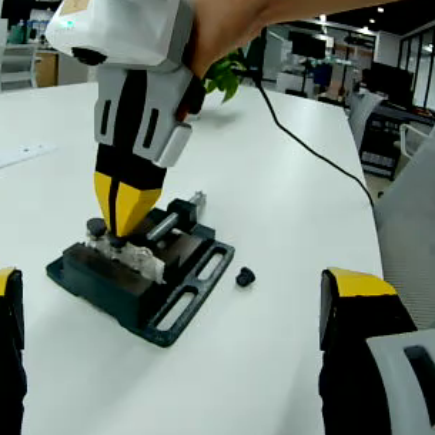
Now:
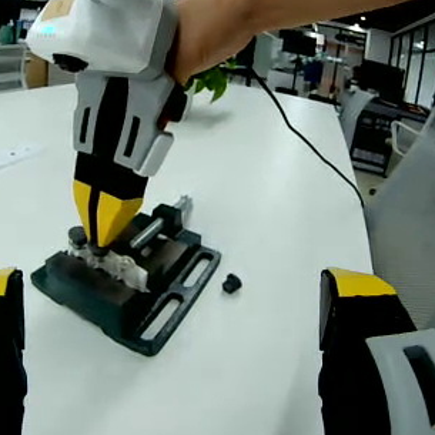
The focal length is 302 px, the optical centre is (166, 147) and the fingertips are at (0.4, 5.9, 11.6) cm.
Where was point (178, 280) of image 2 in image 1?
[193, 273]
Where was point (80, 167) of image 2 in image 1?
[101, 158]
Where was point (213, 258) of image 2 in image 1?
[226, 253]
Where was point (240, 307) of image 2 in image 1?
[252, 301]
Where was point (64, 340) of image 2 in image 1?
[79, 331]
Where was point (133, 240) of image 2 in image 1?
[149, 233]
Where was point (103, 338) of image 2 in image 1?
[118, 329]
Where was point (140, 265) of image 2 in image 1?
[157, 257]
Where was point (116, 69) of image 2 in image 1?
[134, 61]
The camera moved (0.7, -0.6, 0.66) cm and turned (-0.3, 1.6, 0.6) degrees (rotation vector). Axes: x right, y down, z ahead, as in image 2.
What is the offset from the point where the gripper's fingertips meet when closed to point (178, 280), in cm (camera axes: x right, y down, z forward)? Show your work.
In image 1: (193, 273)
Lens distortion: too large to triangulate
Depth by eye ~ 26.7 cm
Right of the camera ~ 1.2 cm
Down from the camera ~ 12.6 cm
From the fingertips = (right, down, depth) - fingertips = (1.2, 12.6, 26.7) - (0.4, 5.9, 11.6) = (0.8, 6.7, 15.1) cm
Between the fingers? no
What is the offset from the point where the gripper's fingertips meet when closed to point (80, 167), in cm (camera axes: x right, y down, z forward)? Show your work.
In image 1: (101, 158)
Lens distortion: too large to triangulate
Depth by eye ~ 22.1 cm
Right of the camera ~ -6.5 cm
Down from the camera ~ 1.5 cm
From the fingertips = (right, down, depth) - fingertips = (-6.5, 1.5, 22.1) - (0.4, 5.9, 11.6) = (-6.9, -4.4, 10.5) cm
Between the fingers? no
